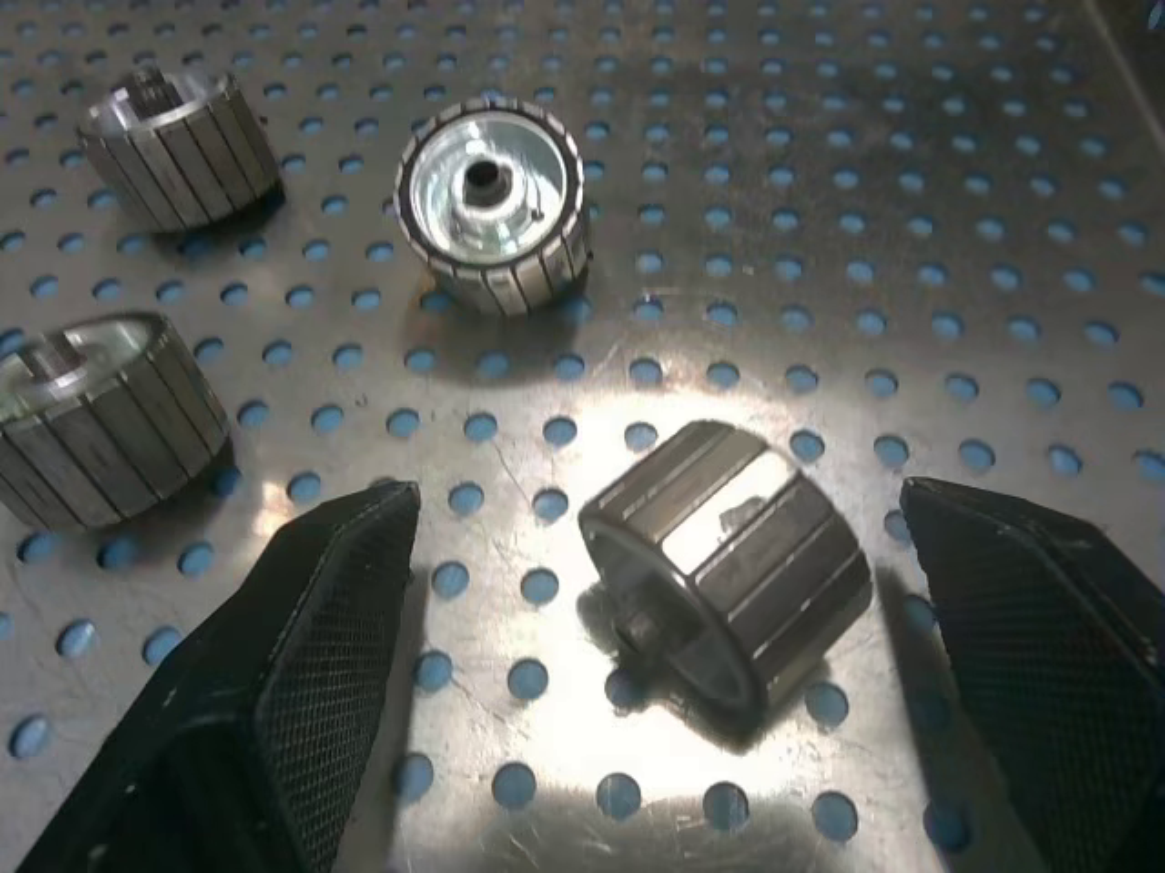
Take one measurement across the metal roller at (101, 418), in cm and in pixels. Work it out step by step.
True span ≈ 3.3 cm
Edges: (72, 325), (131, 514)
Apparent span = √((131 - 72)² + (514 - 325)²) = 198 px
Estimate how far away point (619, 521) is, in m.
0.090
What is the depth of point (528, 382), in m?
0.136
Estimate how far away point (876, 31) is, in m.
0.194
